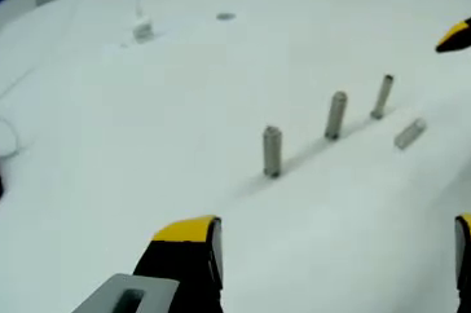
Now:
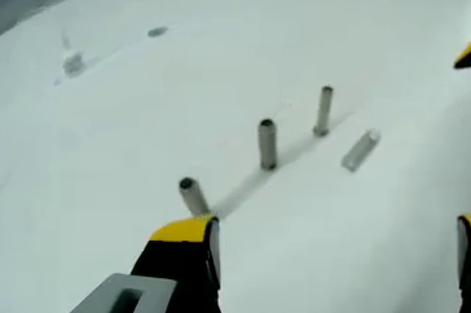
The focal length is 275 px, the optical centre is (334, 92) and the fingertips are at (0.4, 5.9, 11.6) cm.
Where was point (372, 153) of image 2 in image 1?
[419, 139]
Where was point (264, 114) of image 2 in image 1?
[336, 88]
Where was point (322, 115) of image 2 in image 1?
[381, 100]
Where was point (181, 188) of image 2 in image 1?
[264, 138]
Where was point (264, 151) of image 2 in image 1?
[331, 121]
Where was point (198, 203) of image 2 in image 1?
[274, 156]
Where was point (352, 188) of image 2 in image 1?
[402, 163]
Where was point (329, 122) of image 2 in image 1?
[384, 108]
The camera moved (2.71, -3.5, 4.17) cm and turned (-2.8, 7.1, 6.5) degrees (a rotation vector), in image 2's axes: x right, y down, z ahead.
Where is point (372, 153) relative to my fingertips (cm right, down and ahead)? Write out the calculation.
In image 1: (419, 139)
Lens distortion: small
With the camera's turn undone = (419, 139) rotated by (2.8, -7.1, -6.5) degrees = (386, 116)
Parallax in y = 116 - 153 = -37 px
Pixels from centre = 116 - 92 = 24 px
Depth = (focal length * move down - pixels from centre * move ahead) / parallax = (275 * (-3.5) - 24 * 4.17) / (-37) = (-962.5 - 100.08) / (-37) = -1062.58 / (-37) = 28.7 cm
Right of the camera ≈ 4.1 cm
Down from the camera ≈ 6.6 cm
Offset = (right, down, depth) - fingertips = (4.1, 6.6, 28.7) - (0.4, 5.9, 11.6) = (3.7, 0.7, 17.1) cm
Between the fingers? no
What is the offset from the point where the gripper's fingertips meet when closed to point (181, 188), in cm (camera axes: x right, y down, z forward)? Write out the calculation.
In image 1: (264, 138)
Lens distortion: too large to triangulate
Estimated depth ≈ 15.2 cm
Right of the camera ≈ -10.0 cm
Down from the camera ≈ 6.3 cm
Offset = (right, down, depth) - fingertips = (-10.0, 6.3, 15.2) - (0.4, 5.9, 11.6) = (-10.4, 0.4, 3.6) cm
Between the fingers? no
